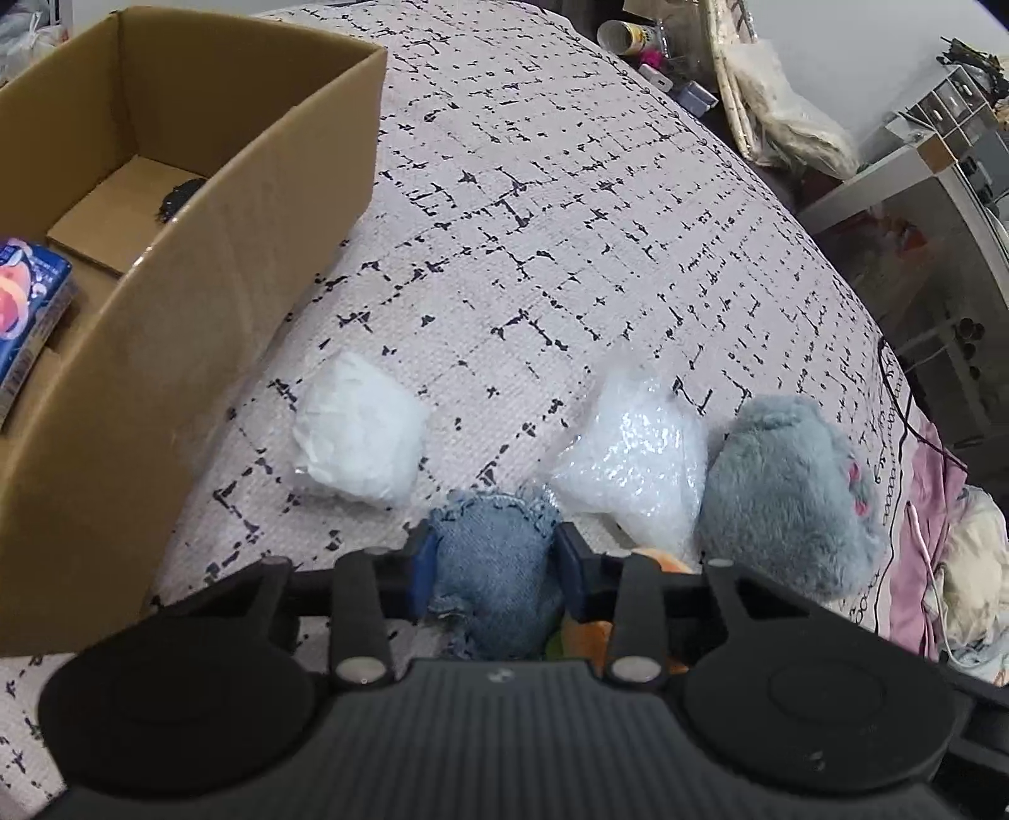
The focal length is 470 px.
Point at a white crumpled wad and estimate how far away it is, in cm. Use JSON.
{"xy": [360, 436], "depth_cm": 13.7}
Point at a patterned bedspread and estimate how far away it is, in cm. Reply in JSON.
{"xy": [568, 221], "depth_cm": 24.9}
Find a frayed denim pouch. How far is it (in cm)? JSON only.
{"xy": [499, 568], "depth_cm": 13.3}
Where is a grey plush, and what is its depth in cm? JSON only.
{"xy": [789, 492], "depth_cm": 15.4}
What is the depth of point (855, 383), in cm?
31.5
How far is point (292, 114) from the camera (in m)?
0.089
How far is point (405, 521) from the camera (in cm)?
15.7
